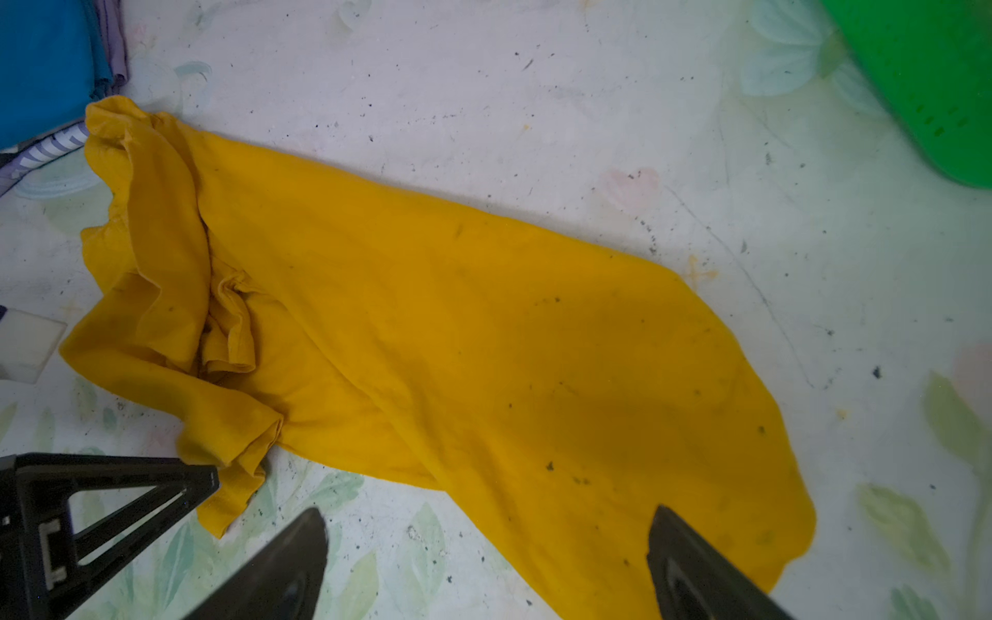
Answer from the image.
Query: how far forward along the tool axis is the green basket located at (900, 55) relative to the finger tips
No need to be exact.
Result: 16cm.
Query: Camera view: the green basket left or right of the gripper?
Result: Right.
Query: How much farther forward along the approach axis is the yellow cloth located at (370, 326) than the fingertips? No need to be exact.
Result: 16cm.
Query: Before grasping the yellow cloth, should you move the gripper right?
Result: No.
